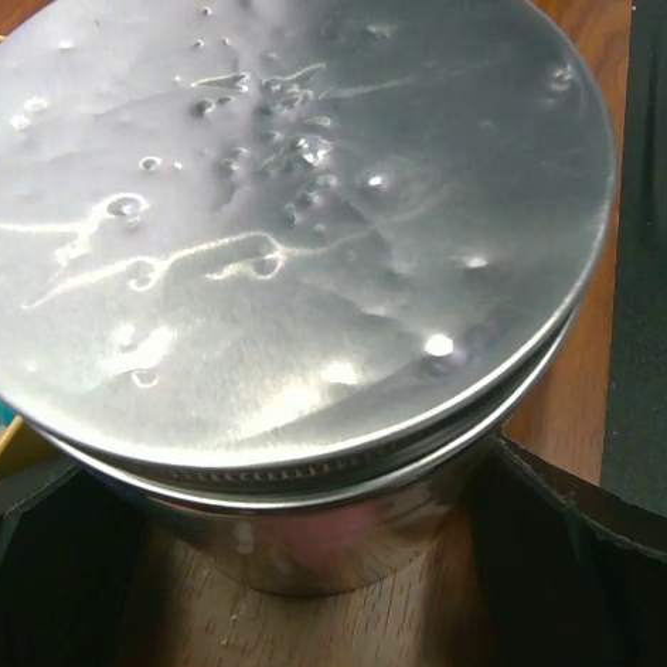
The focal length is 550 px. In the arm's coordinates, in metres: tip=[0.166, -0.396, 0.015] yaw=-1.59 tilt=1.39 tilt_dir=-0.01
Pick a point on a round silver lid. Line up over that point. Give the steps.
Round silver lid: pixel (234, 234)
Going straight down, the gripper lands at: (308, 435)
Error right in the picture ≈ -0.001 m
Error up in the picture ≈ -0.012 m, ignoring height (the point only appears above the landing spot because of the viewpoint)
Picture right, in the arm's axes = (cos(yaw), sin(yaw)) = (cos(-1.59), sin(-1.59)) = (-0.019, -1.000)
Picture up, in the arm's axes = (-sin(yaw), cos(yaw)) = (1.000, -0.019)
Move = error right × picture right + error up × picture up = -0.001 × (-0.019, -1.000) + (-0.012) × (1.000, -0.019) = (-0.012, 0.001) m
Goal = tip + move = (0.166, -0.396) + (-0.012, 0.001) = (0.154, -0.395) m
Length of the move = √((-0.012)² + 0.001²) = 0.012 m
Lined up before the move (within 0.02 m)? 0.012 < 0.02, so yes
